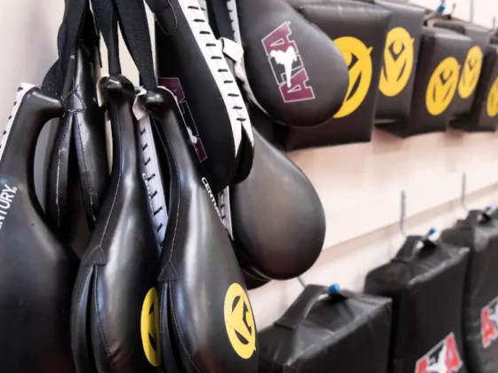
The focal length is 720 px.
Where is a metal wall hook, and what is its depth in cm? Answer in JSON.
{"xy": [403, 211], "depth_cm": 142.7}
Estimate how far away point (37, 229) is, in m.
0.68
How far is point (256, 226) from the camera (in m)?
0.84
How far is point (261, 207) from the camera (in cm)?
84.6
